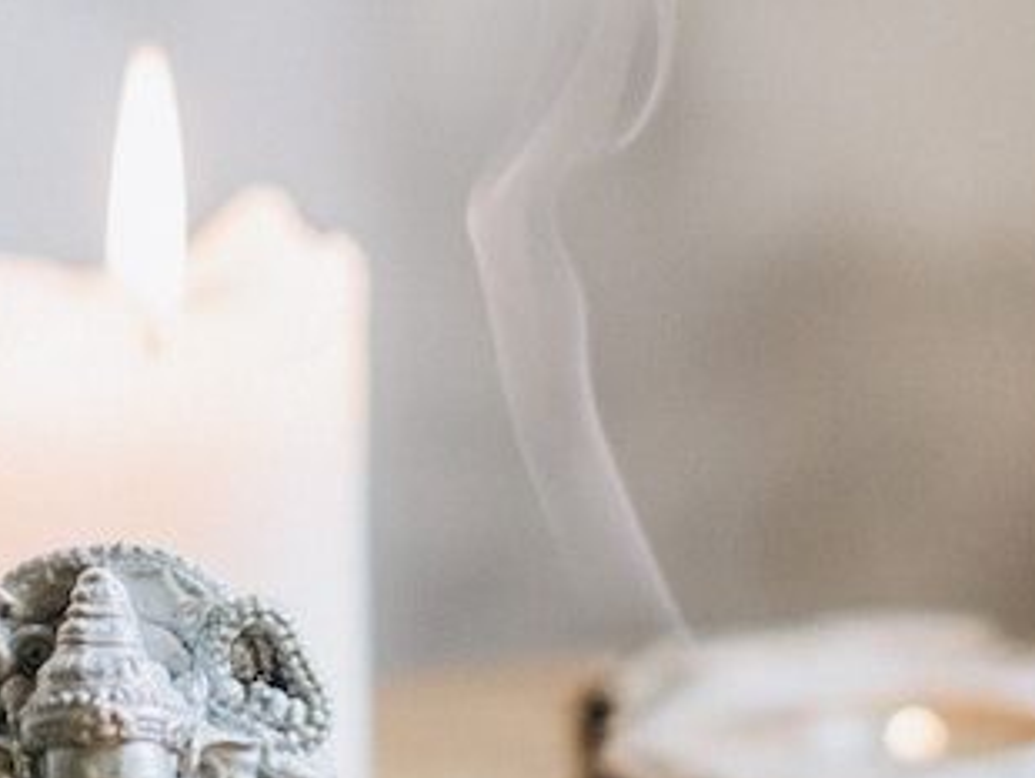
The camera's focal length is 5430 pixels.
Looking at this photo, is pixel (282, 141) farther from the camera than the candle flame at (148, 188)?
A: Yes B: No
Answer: A
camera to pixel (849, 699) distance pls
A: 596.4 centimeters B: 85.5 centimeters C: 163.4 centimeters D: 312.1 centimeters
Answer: B
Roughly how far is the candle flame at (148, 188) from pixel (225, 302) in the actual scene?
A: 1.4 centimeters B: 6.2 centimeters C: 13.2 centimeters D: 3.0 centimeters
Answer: D
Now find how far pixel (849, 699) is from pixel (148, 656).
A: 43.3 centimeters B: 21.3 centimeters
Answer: B
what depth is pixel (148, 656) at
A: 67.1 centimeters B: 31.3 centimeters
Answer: A
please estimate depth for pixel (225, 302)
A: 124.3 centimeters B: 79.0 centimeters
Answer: B
